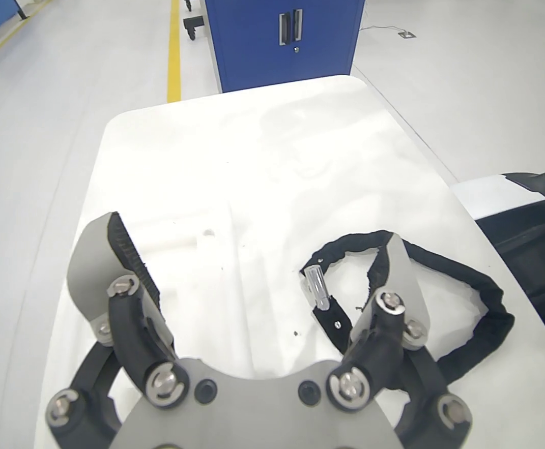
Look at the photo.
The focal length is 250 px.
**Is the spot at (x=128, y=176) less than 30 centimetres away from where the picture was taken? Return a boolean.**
False

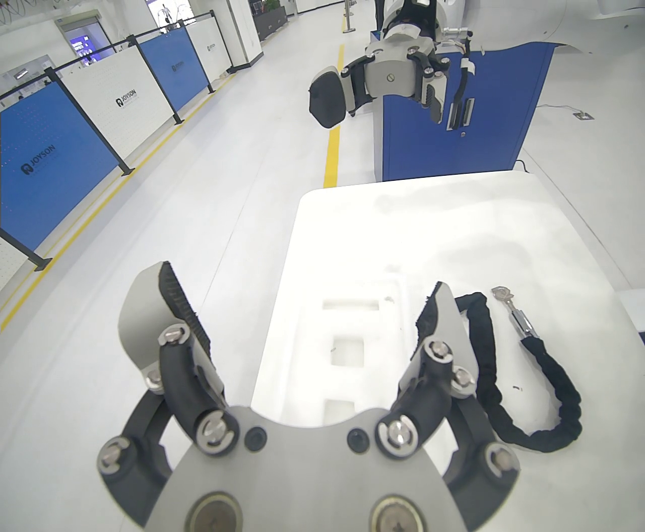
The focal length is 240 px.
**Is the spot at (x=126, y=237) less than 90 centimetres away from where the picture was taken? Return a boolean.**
False

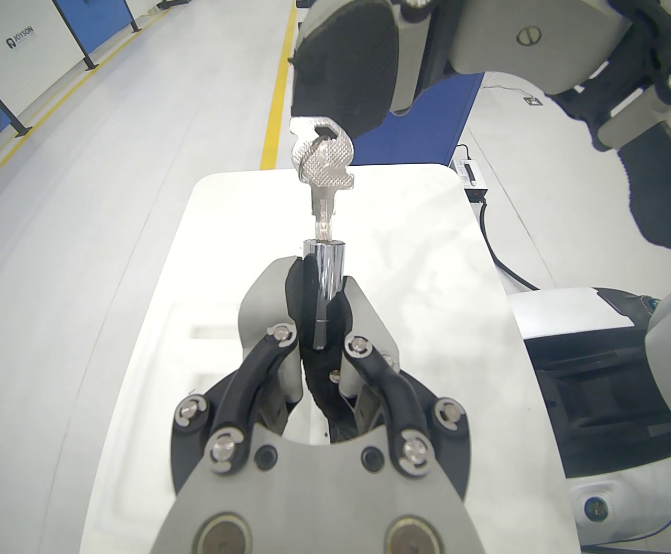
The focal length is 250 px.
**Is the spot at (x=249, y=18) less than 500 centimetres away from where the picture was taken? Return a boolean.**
True

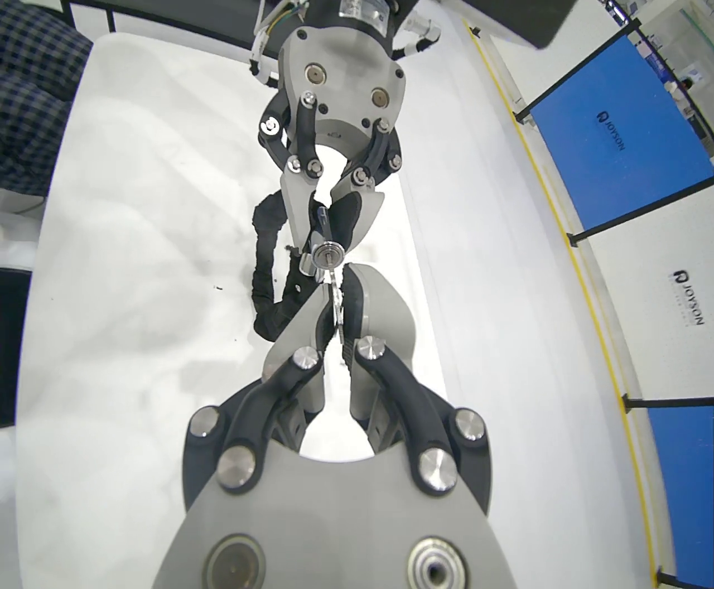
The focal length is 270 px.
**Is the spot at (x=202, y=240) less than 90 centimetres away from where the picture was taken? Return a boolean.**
True

